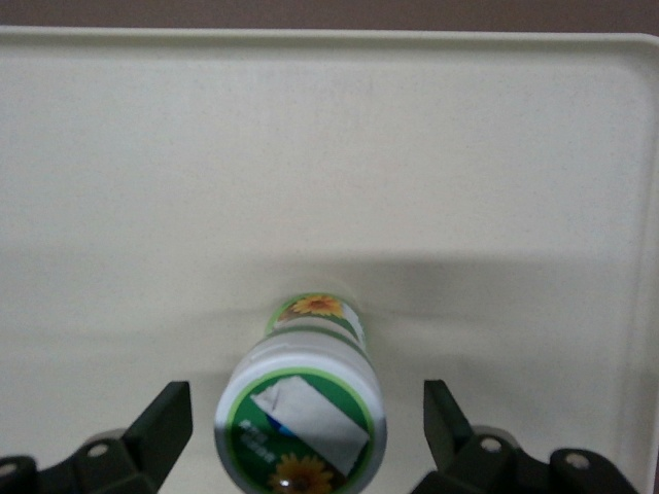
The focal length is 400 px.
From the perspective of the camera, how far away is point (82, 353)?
0.677 ft

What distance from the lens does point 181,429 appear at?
13.1 cm

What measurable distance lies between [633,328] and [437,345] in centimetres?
10.0

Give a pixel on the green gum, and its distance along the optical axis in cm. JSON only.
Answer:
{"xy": [300, 424], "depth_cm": 11.6}

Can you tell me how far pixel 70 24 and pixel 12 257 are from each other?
0.119 m

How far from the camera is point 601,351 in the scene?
203mm

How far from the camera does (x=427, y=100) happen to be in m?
0.188

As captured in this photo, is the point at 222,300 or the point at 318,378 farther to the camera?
the point at 222,300

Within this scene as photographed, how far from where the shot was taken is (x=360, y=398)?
0.116 m

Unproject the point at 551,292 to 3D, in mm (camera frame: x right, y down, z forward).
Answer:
(110, 23, 199)

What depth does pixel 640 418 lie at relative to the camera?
0.204m

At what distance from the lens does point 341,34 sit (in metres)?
0.179

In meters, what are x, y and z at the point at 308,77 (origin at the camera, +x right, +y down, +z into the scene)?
(-0.012, -0.081, 0.188)

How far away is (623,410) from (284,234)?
0.198 metres

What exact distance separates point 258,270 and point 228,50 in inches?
4.18

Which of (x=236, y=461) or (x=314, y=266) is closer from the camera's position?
(x=236, y=461)

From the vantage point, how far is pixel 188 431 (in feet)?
0.453
